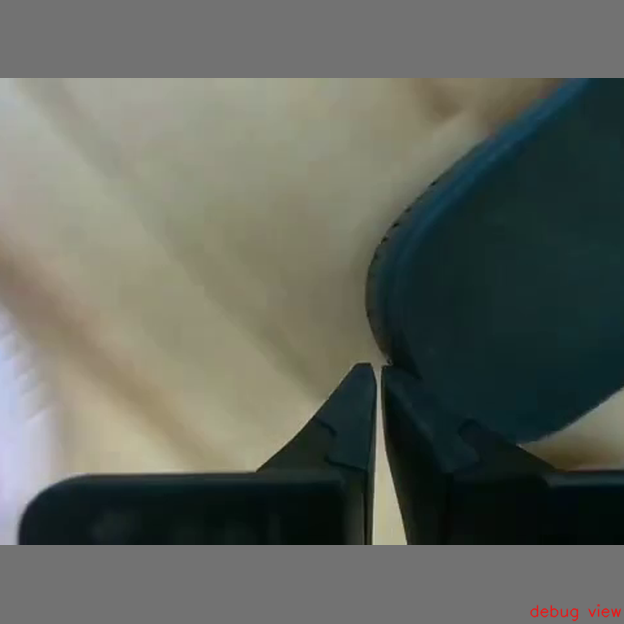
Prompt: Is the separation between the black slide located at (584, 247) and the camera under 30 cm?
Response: Yes

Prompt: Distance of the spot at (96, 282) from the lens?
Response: 12.2 cm

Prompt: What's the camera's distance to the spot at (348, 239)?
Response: 12.3 cm

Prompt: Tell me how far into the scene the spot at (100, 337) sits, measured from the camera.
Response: 12.5 cm

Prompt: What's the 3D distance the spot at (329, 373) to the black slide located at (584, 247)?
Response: 8.7 cm

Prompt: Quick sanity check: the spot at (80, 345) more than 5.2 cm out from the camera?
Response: Yes

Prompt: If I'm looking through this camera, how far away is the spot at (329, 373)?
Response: 12.9 cm

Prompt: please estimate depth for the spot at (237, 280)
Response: 12.4 cm

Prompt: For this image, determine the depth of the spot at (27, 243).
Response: 12.0 cm

